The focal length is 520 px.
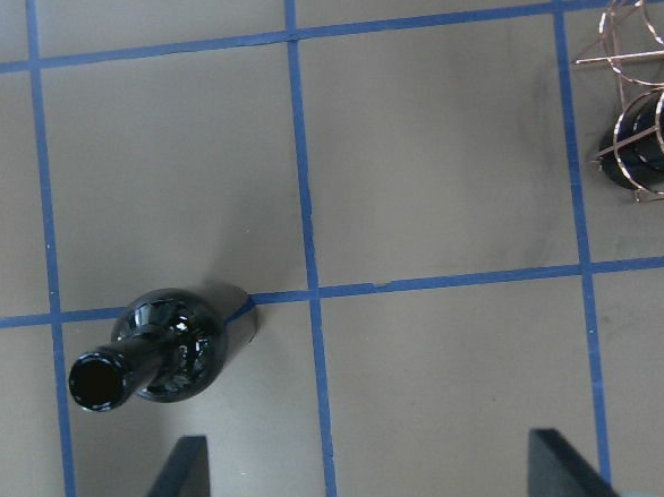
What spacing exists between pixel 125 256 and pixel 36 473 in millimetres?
220

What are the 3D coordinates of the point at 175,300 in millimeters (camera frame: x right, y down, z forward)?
(-97, 32, 324)

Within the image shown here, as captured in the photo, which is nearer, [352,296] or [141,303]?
[141,303]

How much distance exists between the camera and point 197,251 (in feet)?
1.59

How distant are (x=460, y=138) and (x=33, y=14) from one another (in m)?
0.42

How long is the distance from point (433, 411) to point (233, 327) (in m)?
0.21

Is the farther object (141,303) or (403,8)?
(403,8)

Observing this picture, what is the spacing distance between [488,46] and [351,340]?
0.30 metres

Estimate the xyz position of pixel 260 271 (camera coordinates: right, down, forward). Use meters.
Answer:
(-0.066, 0.021, 0.482)

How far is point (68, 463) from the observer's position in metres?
0.48

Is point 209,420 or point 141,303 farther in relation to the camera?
point 209,420

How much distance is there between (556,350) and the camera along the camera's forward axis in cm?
47.2

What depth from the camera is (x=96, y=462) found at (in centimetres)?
48.4

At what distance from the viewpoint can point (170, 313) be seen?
0.32 meters

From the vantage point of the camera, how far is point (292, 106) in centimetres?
48.3

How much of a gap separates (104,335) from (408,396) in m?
0.29

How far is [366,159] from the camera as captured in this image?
0.48 meters

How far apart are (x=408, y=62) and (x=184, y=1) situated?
21.7 centimetres

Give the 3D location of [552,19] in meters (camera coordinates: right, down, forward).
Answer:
(0.201, -0.209, 0.477)

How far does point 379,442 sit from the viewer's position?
1.561ft

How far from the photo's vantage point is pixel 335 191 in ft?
1.58
